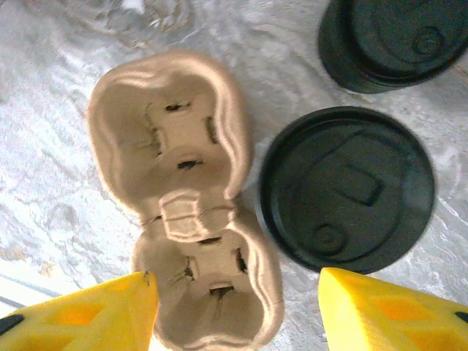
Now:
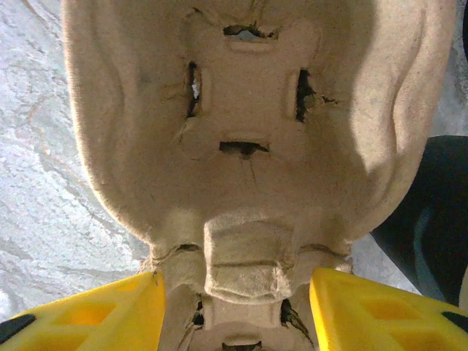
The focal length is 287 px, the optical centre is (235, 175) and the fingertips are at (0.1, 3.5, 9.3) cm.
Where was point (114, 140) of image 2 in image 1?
[113, 169]
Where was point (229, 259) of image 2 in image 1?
[172, 216]
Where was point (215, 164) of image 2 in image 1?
[174, 175]
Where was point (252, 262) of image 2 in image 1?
[183, 216]
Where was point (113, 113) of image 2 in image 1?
[110, 158]
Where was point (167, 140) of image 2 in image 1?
[146, 167]
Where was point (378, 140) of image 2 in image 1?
[226, 143]
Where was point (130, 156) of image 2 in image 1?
[121, 175]
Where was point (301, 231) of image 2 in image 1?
[210, 198]
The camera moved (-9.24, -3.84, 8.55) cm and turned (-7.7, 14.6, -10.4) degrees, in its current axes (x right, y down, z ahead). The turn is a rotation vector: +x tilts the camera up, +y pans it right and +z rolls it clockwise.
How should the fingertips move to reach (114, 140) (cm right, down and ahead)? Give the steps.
In image 1: (113, 169)
Lens distortion: small
With the camera's turn undone = (113, 169) rotated by (7.7, -14.6, 10.4) degrees = (18, 92)
Parallax in x = 18 - 114 = -96 px
Pixels from centre = 18 - 235 = -217 px
Depth = (focal length * move right - pixels from centre * move ahead) / parallax = (287 * (-9.24) - (-217) * 8.55) / (-96) = (-2651.88 - (-1855.35)) / (-96) = -796.53 / (-96) = 8.3 cm
Right of the camera = (x - centre x) * depth / focal length = (114 - 235) * 8.3 / 287 = -3.5 cm
Down from the camera = (y - centre y) * depth / focal length = (140 - 175) * 8.3 / 287 = -1.0 cm
From the fingertips = (right, down, depth) - fingertips = (-3.5, -1.0, 8.3) - (0.1, 3.5, 9.3) = (-3.6, -4.5, -1.0) cm
Would closing now pinch that exact spot? no
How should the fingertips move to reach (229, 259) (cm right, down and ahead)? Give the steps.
In image 1: (172, 216)
Lens distortion: small
With the camera's turn undone = (172, 216) rotated by (7.7, -14.6, 10.4) degrees = (86, 159)
Parallax in x = 86 - 229 = -143 px
Pixels from centre = 86 - 235 = -149 px
Depth = (focal length * move right - pixels from centre * move ahead) / parallax = (287 * (-9.24) - (-149) * 8.55) / (-143) = (-2651.88 - (-1273.95)) / (-143) = -1377.93 / (-143) = 9.6 cm
Right of the camera = (x - centre x) * depth / focal length = (229 - 235) * 9.6 / 287 = -0.2 cm
Down from the camera = (y - centre y) * depth / focal length = (259 - 175) * 9.6 / 287 = 2.8 cm
From the fingertips = (right, down, depth) - fingertips = (-0.2, 2.8, 9.6) - (0.1, 3.5, 9.3) = (-0.3, -0.7, 0.3) cm
Would closing now pinch that exact spot? maybe
